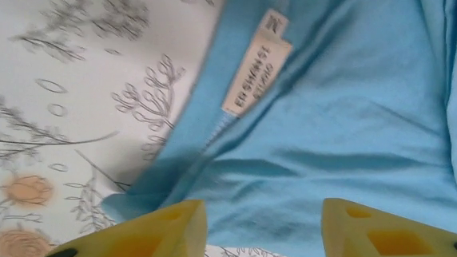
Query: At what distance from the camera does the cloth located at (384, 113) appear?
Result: 6.1 inches
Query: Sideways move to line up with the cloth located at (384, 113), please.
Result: 2.4 inches to the right
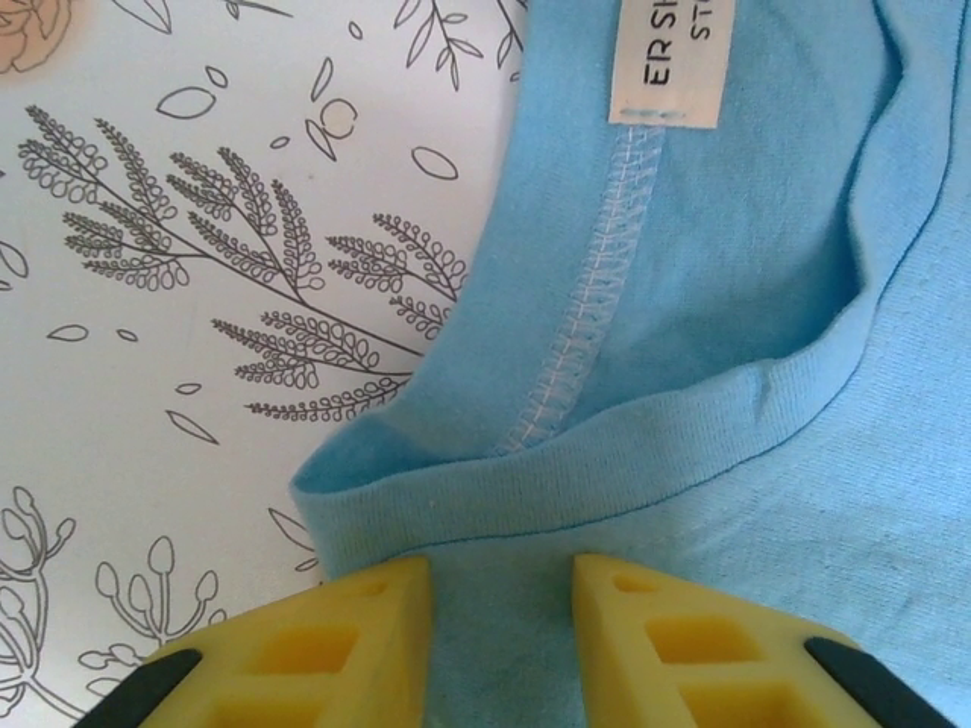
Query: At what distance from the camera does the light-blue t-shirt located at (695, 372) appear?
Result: 3.8 inches
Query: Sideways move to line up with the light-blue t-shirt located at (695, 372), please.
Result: 1.2 inches to the right
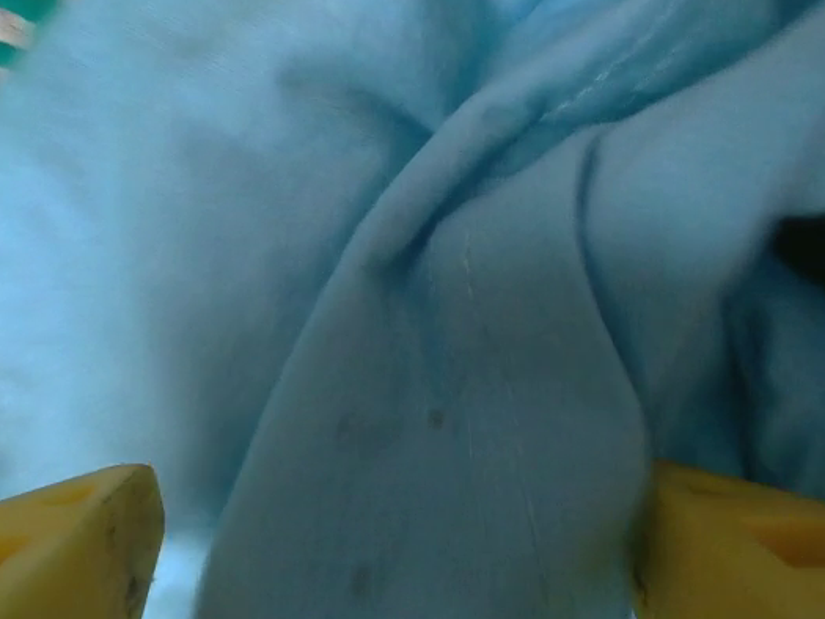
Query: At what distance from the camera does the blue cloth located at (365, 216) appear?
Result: 3.7 inches
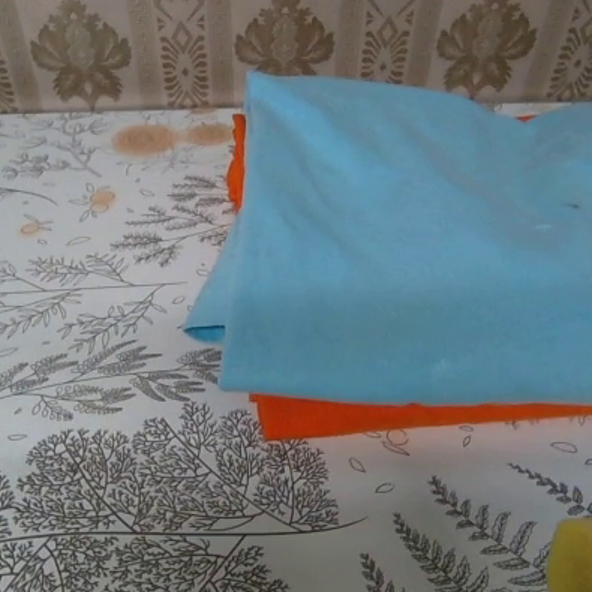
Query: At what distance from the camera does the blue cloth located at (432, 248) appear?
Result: 8.3 inches
